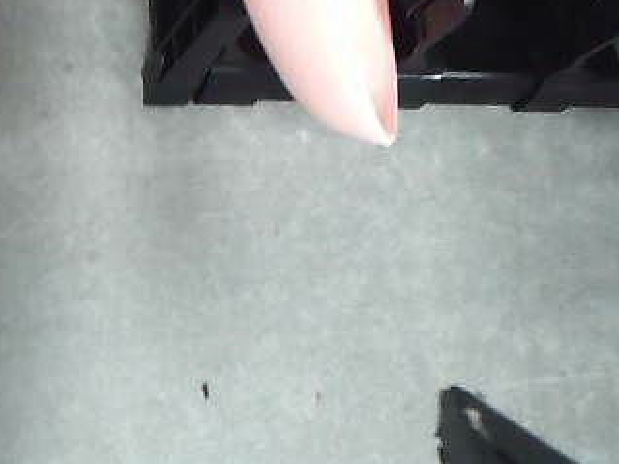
- Report the depth value at the spot at pixel (55, 31). Roughly is fine. Reply in plain English.
- The spot at pixel (55, 31) lies at roughly 31 cm from the camera.
- What distance is there between the spot at pixel (530, 16) and the spot at pixel (563, 229)? Roughly is fine. Reply in plain English.
- The real-world distance between the spot at pixel (530, 16) and the spot at pixel (563, 229) is approximately 9 cm.
- Does the spot at pixel (130, 198) appear closer to the camera than the spot at pixel (530, 16) in this picture? Write 1 for yes and 0 for no.
- 1
- Are the camera and the spot at pixel (563, 229) separated by more than 60 cm? Write 1 for yes and 0 for no.
- 0
- Measure how far the spot at pixel (60, 120) and the spot at pixel (565, 62) are from each other. Roughly is fine. Reply in plain English.
- In the real scene, the spot at pixel (60, 120) and the spot at pixel (565, 62) are separated by 20 cm, point to point.
- How far does the spot at pixel (476, 207) sit from the spot at pixel (130, 198)? Roughly is fine. Reply in plain English.
- As the crow flies, the spot at pixel (130, 198) to the spot at pixel (476, 207) is 14 cm.
- The spot at pixel (476, 207) and the spot at pixel (60, 120): which of them is farther from the lens? Reply in plain English.
- As for the spot at pixel (476, 207) and the spot at pixel (60, 120), the farther away is the spot at pixel (476, 207).
- Camera distance of the spot at pixel (565, 62)? Roughly is fine. Reply in plain English.
- Relative to the camera, the spot at pixel (565, 62) sits at a depth of 36 cm.
